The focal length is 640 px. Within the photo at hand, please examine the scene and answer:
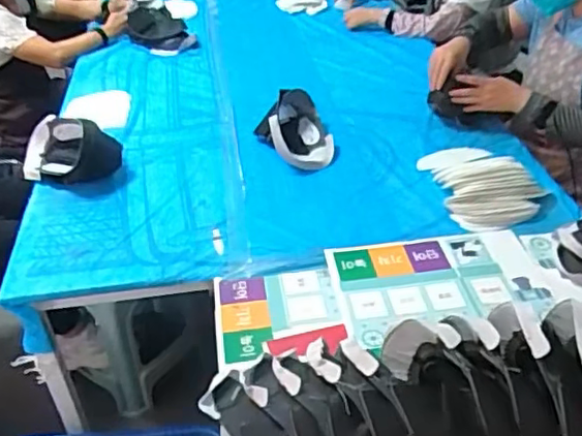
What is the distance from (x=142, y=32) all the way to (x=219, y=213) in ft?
3.40

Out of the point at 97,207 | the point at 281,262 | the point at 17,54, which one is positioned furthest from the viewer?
the point at 17,54

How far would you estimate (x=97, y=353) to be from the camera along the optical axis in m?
1.86

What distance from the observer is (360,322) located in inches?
45.20

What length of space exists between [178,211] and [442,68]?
813mm

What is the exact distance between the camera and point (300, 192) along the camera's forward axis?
1.56 meters

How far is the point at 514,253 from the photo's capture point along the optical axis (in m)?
1.28

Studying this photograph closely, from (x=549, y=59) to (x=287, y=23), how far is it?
1.11 m

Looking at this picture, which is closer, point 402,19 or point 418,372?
point 418,372

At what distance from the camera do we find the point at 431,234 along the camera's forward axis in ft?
4.49

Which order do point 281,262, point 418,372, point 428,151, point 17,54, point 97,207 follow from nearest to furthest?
point 418,372
point 281,262
point 97,207
point 428,151
point 17,54

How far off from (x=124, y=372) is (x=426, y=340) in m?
1.20

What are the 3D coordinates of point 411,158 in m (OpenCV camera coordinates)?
(0.298, -0.147, 1.588)

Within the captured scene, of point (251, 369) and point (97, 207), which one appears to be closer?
point (251, 369)

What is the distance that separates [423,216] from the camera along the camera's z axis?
142.5 cm

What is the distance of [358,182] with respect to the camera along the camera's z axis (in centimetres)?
155.4

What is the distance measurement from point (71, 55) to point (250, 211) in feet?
3.32

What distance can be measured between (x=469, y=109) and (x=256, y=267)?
2.482 feet

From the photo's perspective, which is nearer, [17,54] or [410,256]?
[410,256]

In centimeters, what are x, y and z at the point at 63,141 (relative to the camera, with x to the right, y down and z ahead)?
(-55.8, -18.9, 156.9)

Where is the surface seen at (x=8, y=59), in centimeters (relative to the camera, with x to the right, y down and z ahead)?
(-96.2, -54.1, 217.7)

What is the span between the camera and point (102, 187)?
1523 mm

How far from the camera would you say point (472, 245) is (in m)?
1.29
